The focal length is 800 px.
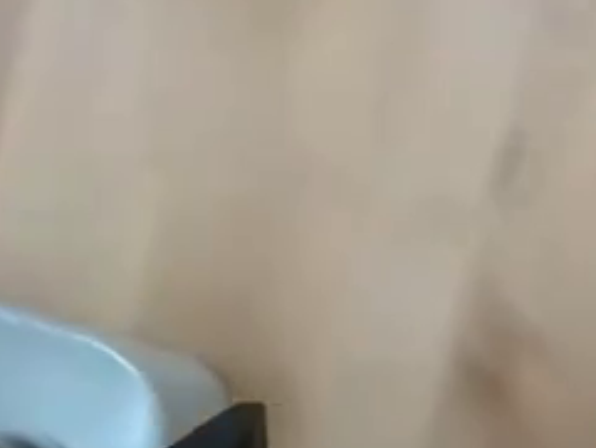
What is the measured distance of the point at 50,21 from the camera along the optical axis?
399 millimetres

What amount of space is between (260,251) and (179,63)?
94 mm

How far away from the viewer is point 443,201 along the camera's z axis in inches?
13.09

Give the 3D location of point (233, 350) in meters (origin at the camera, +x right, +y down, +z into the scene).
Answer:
(-0.028, 0.056, 0.354)

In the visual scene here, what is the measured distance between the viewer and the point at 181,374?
321 millimetres

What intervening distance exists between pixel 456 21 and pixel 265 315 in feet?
0.487

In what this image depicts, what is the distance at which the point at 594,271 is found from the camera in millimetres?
311

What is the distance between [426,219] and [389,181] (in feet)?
0.074

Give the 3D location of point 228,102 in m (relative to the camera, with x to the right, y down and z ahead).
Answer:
(-0.030, -0.053, 0.367)

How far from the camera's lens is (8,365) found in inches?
15.12

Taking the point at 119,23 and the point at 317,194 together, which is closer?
the point at 317,194

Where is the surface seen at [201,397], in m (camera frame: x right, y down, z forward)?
(-0.038, 0.070, 0.322)

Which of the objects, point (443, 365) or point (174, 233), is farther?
point (174, 233)

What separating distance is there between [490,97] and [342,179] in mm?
70

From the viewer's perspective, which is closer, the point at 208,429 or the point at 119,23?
the point at 208,429

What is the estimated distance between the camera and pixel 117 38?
38.7 centimetres

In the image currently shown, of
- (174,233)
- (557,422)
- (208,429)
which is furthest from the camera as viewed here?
(174,233)

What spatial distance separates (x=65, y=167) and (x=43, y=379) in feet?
0.328

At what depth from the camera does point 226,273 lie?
1.175 feet

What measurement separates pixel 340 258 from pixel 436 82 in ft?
0.275

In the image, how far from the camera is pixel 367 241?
0.340m

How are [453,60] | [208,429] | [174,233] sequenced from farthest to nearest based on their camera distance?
1. [174,233]
2. [453,60]
3. [208,429]

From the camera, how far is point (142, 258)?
37.1 cm
